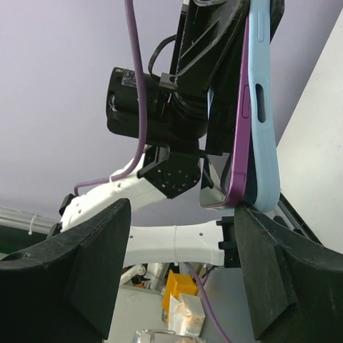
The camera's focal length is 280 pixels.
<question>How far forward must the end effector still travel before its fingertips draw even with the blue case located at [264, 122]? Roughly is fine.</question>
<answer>24 mm in the pointing direction.</answer>
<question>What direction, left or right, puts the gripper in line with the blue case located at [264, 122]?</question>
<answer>Right for the blue case located at [264, 122].</answer>
